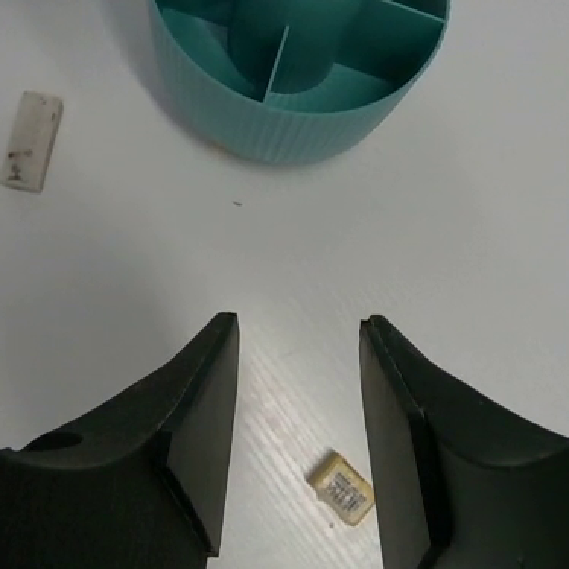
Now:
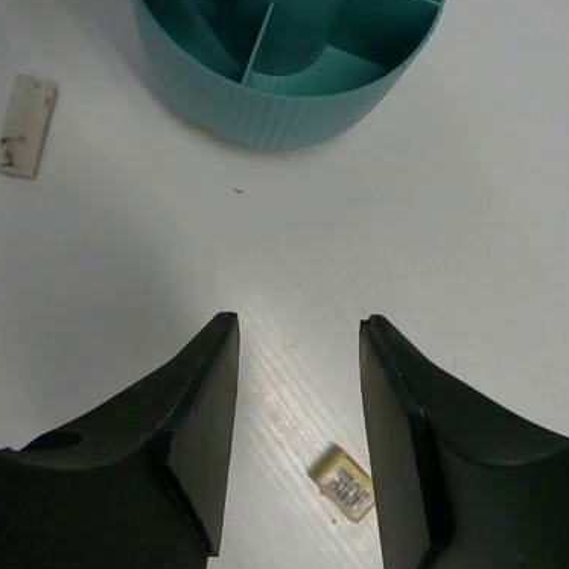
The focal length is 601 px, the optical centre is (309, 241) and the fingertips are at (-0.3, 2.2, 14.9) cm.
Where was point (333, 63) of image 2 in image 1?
[341, 79]
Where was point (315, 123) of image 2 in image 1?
[321, 139]
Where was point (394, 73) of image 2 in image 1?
[401, 91]
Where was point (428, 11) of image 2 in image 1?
[433, 28]
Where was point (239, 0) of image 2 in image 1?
[251, 22]
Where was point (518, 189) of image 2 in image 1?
[509, 204]
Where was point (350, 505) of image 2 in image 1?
[347, 509]
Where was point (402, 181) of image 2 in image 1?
[400, 196]
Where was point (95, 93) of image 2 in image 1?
[100, 109]
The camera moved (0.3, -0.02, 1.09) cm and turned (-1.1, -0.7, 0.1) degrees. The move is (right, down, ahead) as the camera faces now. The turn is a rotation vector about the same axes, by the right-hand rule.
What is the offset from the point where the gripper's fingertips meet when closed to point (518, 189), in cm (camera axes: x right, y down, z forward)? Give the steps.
In image 1: (509, 204)
Lens distortion: small
Without the rotation = (509, 204) rotated by (1.1, 0.7, -0.1) degrees = (517, 192)
Parallax in y = 192 - 189 = 3 px, too small to triangulate
Depth: about 37.3 cm
Right of the camera = (x - centre x) * depth / focal length = (518 - 309) * 37.3 / 601 = 13.0 cm
Down from the camera = (y - centre y) * depth / focal length = (189 - 241) * 37.3 / 601 = -3.2 cm
Offset = (right, down, depth) - fingertips = (13.0, -3.2, 37.3) - (-0.3, 2.2, 14.9) = (13.3, -5.4, 22.4) cm
Would closing now pinch that exact spot? no
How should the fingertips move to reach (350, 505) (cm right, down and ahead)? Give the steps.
In image 1: (347, 509)
Lens distortion: small, but the point shifts too little to triangulate reliably
Depth: about 31.6 cm
Right of the camera = (x - centre x) * depth / focal length = (350 - 309) * 31.6 / 601 = 2.2 cm
Down from the camera = (y - centre y) * depth / focal length = (505 - 241) * 31.6 / 601 = 13.9 cm
Offset = (right, down, depth) - fingertips = (2.2, 13.9, 31.6) - (-0.3, 2.2, 14.9) = (2.5, 11.7, 16.7) cm
Would closing now pinch that exact spot? no
